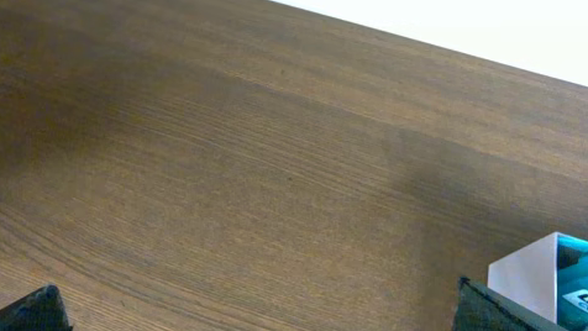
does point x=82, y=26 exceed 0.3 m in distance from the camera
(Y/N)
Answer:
Y
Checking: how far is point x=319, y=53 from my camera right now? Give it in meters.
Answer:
About 0.514 m
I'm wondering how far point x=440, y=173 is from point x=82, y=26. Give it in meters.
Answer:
About 0.475 m
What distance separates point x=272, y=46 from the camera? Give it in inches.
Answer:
About 20.2 in
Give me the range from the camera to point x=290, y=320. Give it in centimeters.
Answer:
About 35.0 cm
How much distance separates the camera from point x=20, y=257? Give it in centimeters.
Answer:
About 34.9 cm
